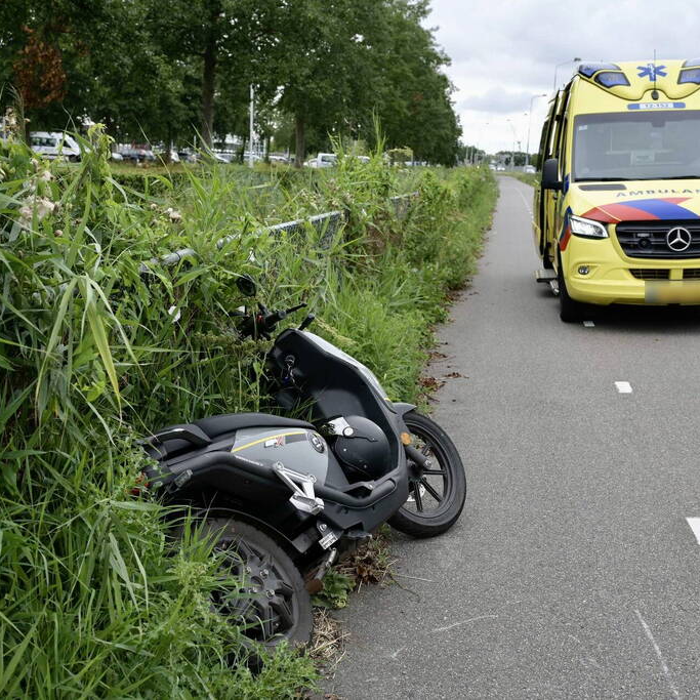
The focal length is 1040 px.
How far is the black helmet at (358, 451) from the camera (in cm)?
439.8
